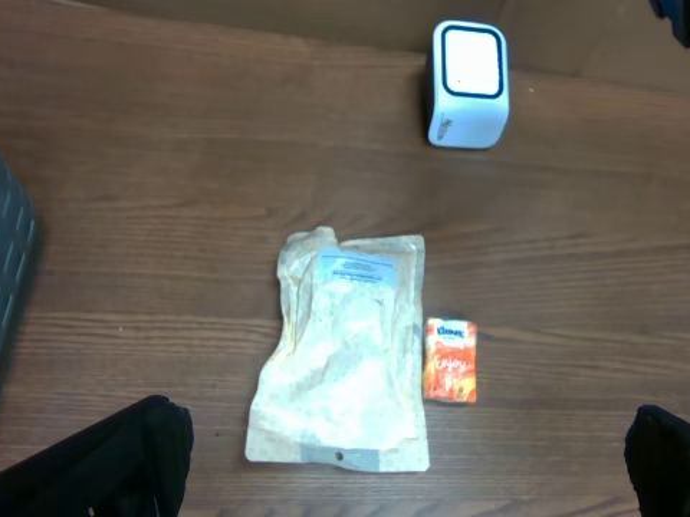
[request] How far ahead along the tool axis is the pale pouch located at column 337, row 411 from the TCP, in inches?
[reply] 9.2 inches.
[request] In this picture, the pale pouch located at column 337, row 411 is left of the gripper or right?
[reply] Left.
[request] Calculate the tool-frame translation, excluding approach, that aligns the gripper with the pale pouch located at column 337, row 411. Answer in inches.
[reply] 2.3 inches left, then 8.8 inches down.
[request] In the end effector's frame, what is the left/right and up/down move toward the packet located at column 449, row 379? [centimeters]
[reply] 4.1 centimeters right, then 21.7 centimeters down.
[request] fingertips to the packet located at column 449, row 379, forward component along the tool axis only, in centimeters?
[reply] 26.8 centimeters.
